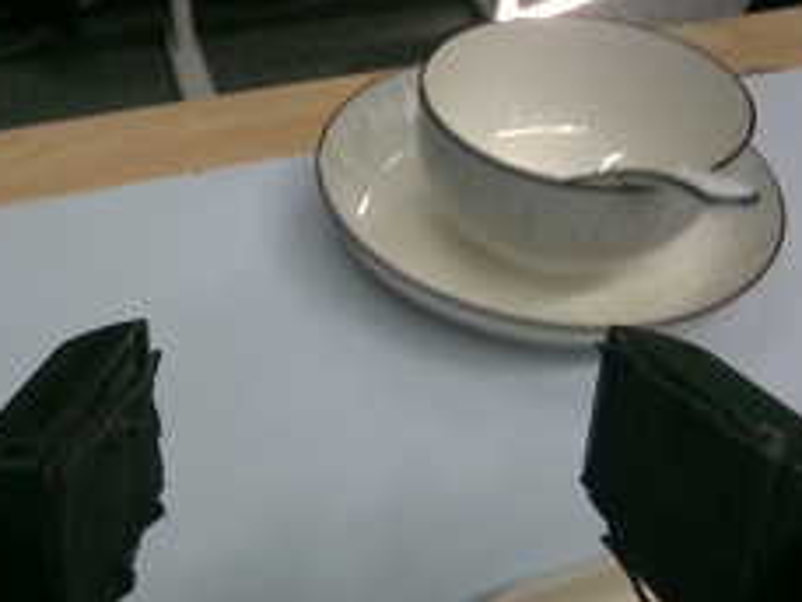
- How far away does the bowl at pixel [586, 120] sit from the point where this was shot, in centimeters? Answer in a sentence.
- The estimated depth of the bowl at pixel [586, 120] from the camera is 31.1 centimeters.
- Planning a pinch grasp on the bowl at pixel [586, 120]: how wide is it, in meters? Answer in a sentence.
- Side to side, the width of the bowl at pixel [586, 120] is about 0.107 meters.
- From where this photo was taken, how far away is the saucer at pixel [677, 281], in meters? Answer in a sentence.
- Measured from the camera, the saucer at pixel [677, 281] is 0.286 meters away.
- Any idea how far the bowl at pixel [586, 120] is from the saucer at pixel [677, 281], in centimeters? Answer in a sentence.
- A straight line from the bowl at pixel [586, 120] to the saucer at pixel [677, 281] would be 7.7 centimeters long.
